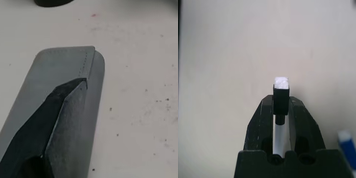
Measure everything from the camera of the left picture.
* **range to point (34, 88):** 21.7 cm.
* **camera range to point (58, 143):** 9.0 cm.
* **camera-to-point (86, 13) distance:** 33.3 cm.
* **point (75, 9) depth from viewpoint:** 34.5 cm.
